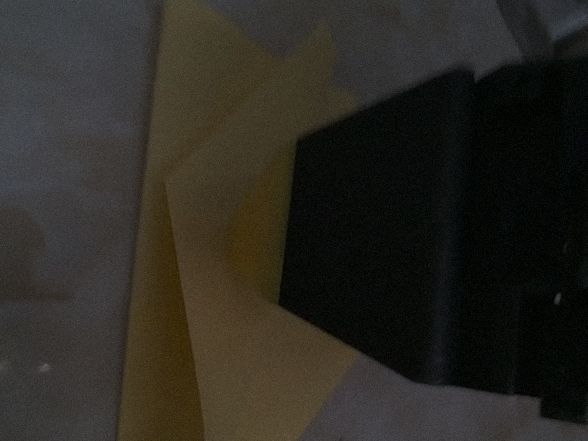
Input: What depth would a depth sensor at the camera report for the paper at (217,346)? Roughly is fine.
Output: approximately 160 millimeters
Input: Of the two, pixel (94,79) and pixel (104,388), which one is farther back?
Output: pixel (94,79)
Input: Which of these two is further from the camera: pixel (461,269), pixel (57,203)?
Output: pixel (57,203)
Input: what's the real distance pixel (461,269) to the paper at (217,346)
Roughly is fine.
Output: approximately 84 millimeters
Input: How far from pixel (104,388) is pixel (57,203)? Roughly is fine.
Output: approximately 49 millimeters
